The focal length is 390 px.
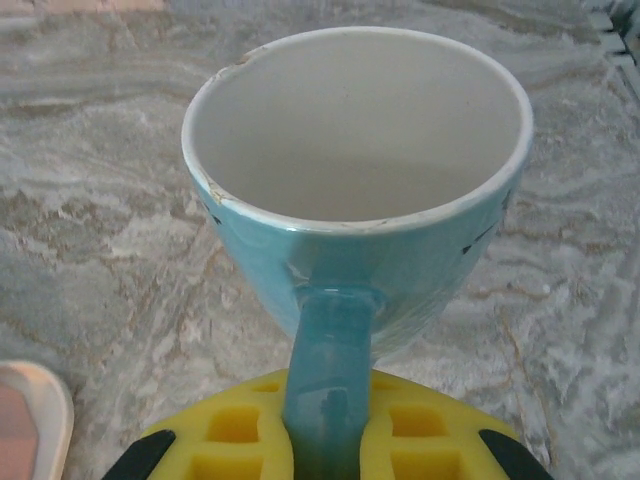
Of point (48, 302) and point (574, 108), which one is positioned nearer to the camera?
point (48, 302)

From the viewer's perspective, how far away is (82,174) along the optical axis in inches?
10.64

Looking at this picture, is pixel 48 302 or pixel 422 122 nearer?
pixel 422 122

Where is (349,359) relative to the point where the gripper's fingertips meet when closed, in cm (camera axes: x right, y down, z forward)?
(0.4, -1.4, -2.3)

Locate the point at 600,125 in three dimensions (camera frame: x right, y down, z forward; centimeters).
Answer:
(20.3, -8.4, 28.1)

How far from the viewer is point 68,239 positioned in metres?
0.247

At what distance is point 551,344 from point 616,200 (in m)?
0.114

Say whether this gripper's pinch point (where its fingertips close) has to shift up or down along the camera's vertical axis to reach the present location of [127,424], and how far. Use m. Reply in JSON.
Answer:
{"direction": "down", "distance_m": 0.059}

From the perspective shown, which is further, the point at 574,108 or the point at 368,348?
the point at 574,108

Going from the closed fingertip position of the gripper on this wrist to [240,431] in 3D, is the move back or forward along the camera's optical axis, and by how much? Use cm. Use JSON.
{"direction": "back", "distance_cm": 2.3}

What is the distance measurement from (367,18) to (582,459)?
0.348 meters

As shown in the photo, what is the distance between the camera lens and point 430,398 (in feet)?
0.239

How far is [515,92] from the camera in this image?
0.091 meters

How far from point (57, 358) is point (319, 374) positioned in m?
0.210

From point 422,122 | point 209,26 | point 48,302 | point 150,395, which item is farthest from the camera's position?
point 209,26

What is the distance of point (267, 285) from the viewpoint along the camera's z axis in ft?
0.298

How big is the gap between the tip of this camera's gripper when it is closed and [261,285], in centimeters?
2.9

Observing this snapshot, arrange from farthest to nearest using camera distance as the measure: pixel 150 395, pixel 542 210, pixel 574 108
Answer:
pixel 574 108 > pixel 542 210 > pixel 150 395

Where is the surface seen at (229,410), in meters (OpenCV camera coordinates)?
(-0.017, 0.031, 0.071)

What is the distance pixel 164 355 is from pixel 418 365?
13.9 cm

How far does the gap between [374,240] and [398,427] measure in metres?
0.035

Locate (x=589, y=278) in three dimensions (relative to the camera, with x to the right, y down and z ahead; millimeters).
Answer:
(159, 23, 229)

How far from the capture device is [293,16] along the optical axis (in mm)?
343

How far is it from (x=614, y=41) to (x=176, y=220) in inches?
15.68

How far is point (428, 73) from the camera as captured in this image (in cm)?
10.8

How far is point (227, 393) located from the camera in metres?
0.077

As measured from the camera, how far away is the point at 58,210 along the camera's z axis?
25.8 centimetres
